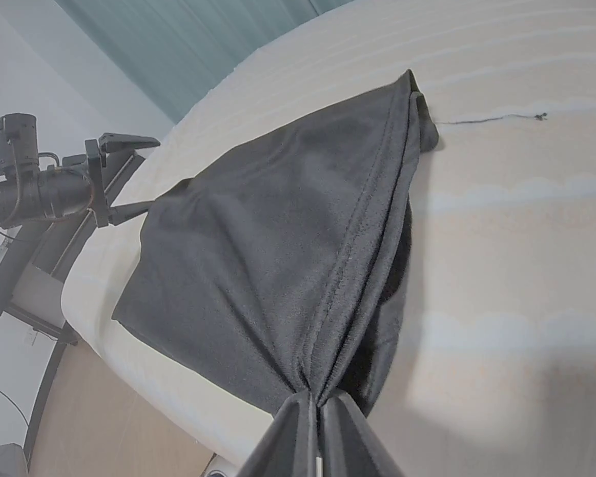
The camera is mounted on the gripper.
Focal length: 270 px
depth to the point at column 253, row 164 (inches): 9.4
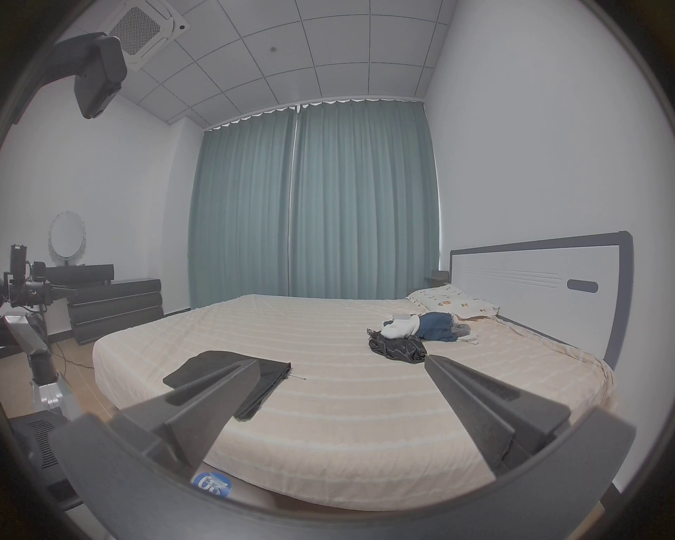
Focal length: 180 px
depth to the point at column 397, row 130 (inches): 71.5
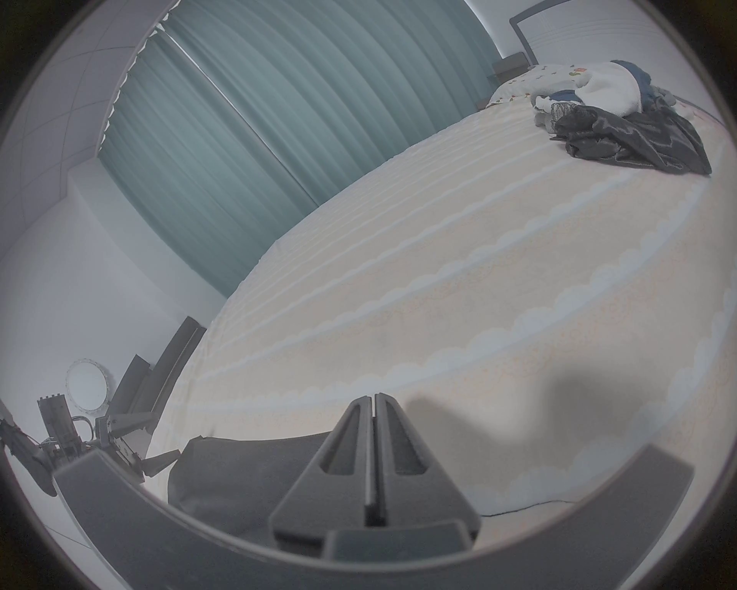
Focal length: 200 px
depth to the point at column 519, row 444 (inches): 2.4
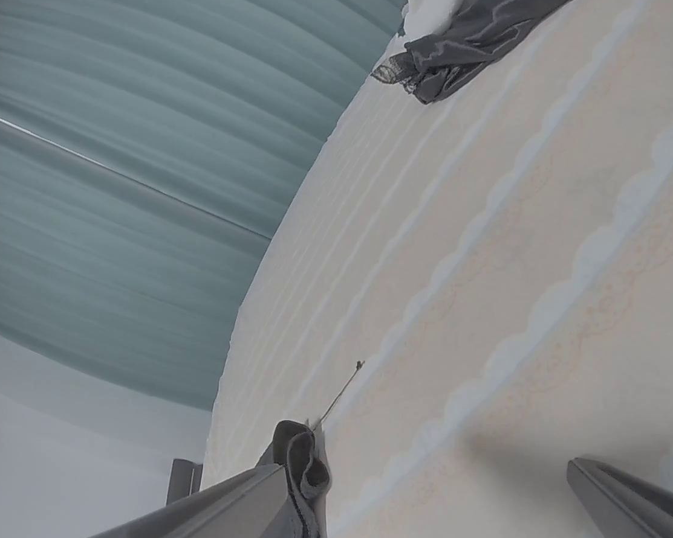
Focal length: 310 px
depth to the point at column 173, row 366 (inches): 85.2
